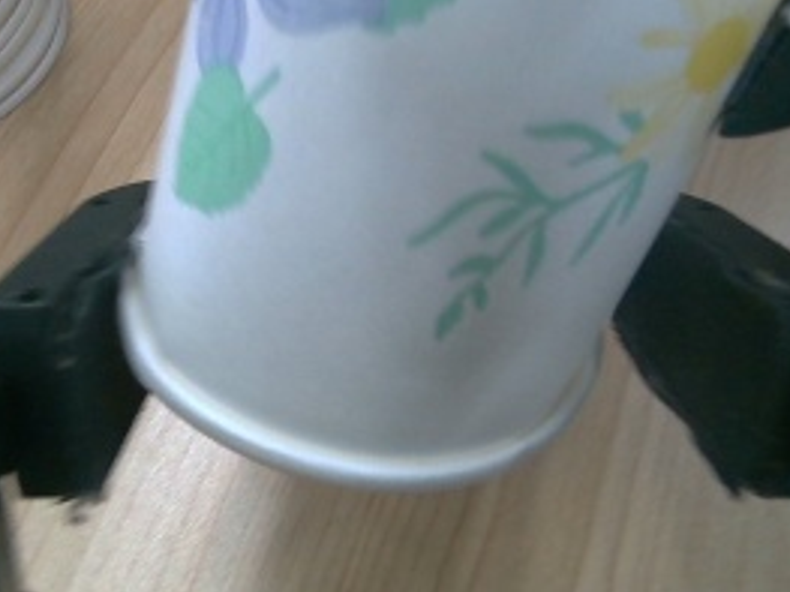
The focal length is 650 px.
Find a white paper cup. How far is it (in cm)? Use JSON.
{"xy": [473, 37], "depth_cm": 5.0}
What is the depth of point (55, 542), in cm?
12.6
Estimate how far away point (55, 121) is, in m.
0.17
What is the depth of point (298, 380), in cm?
6.6
